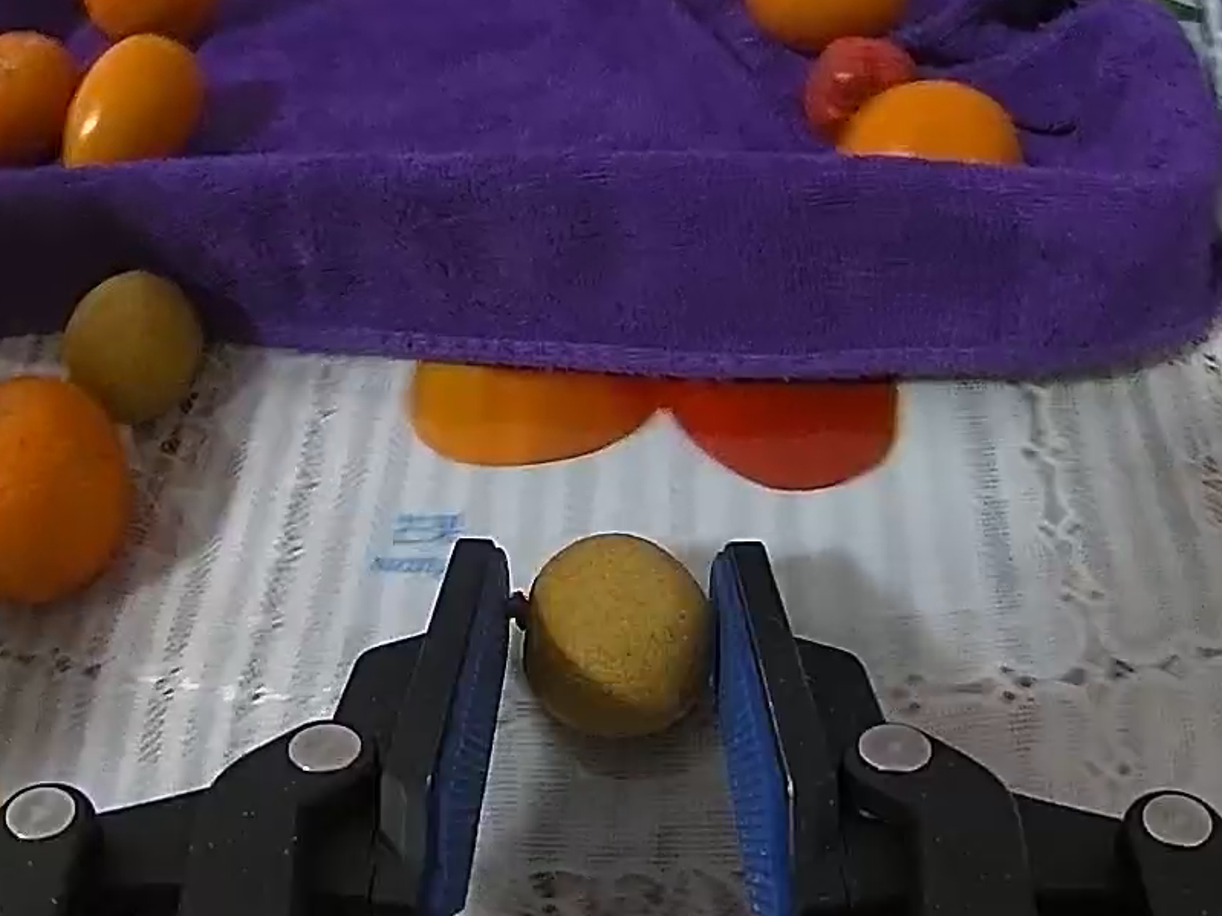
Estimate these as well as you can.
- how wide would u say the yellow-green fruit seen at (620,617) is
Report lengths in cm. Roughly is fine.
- Roughly 2 cm
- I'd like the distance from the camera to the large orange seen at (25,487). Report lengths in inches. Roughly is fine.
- Roughly 5 in
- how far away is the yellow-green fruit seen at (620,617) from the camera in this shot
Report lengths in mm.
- Roughly 106 mm
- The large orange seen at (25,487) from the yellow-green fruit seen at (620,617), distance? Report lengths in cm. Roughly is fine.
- Roughly 9 cm
